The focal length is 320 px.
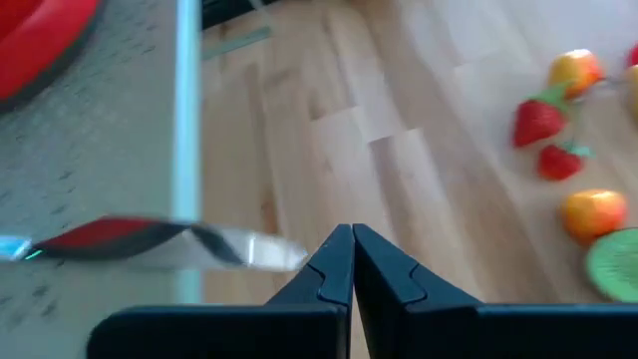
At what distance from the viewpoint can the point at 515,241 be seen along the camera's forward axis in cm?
21.9

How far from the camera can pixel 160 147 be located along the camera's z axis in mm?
129

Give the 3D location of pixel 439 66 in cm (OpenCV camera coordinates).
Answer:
(10.2, -10.1, 28.9)

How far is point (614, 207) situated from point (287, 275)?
21.9cm

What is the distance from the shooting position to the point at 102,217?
0.123 m

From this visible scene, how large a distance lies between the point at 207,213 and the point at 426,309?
0.269 m

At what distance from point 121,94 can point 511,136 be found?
25.5 centimetres

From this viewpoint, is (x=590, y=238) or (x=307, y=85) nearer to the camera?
(x=590, y=238)

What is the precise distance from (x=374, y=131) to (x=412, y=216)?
0.271 ft

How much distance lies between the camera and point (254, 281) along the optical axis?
10.11 inches

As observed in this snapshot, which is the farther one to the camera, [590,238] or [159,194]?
[590,238]

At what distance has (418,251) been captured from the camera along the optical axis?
0.233 m

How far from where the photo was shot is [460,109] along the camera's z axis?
0.268 metres

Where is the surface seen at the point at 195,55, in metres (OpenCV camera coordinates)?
(-0.064, -0.061, 0.158)

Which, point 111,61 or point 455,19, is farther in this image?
point 455,19

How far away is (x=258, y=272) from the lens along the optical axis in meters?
0.259

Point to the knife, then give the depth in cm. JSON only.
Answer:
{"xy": [159, 242], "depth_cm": 10.6}

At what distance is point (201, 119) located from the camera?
0.341 meters
